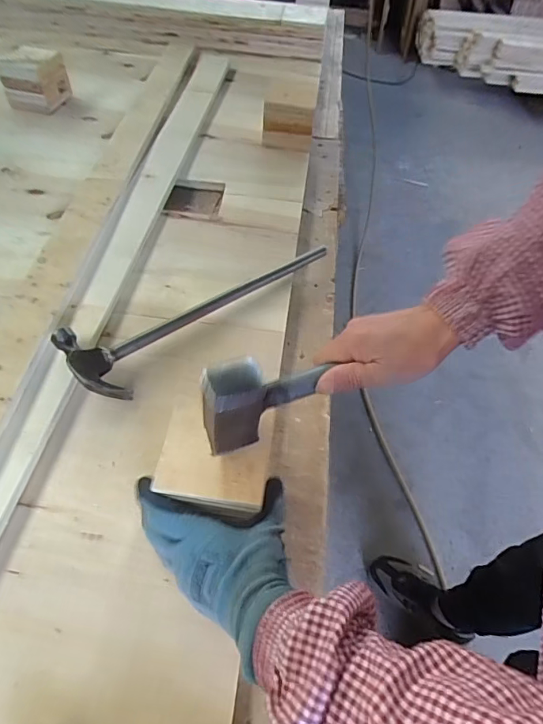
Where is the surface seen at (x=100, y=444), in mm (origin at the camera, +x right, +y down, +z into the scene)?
(-175, 84, 466)

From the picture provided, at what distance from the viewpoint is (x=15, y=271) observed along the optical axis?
60.6 cm

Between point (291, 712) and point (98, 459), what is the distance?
0.984 feet

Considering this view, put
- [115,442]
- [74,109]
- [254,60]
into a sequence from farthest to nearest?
[254,60] → [74,109] → [115,442]

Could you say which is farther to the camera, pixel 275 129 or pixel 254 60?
pixel 254 60

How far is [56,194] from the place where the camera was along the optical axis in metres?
0.699

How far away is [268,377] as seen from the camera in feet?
1.778

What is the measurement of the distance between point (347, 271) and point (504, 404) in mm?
661

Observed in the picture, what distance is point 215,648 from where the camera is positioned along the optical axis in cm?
35.8

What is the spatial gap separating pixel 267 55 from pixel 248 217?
2.006 feet

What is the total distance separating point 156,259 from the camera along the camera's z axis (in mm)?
633

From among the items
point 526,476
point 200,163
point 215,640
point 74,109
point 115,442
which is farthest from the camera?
point 526,476

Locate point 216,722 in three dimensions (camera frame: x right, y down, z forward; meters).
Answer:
(-0.040, 0.262, 0.332)

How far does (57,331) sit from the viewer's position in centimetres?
49.5

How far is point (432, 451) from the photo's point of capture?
4.016 feet

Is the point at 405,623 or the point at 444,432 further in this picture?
the point at 444,432

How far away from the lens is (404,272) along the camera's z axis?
5.536 ft

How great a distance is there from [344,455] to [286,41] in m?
1.000

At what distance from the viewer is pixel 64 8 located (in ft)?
3.499

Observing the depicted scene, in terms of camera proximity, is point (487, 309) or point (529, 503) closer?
point (487, 309)

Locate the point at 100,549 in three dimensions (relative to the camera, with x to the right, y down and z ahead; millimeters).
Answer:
(-152, 166, 404)

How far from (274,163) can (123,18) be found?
638 mm

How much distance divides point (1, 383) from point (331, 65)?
3.405 feet
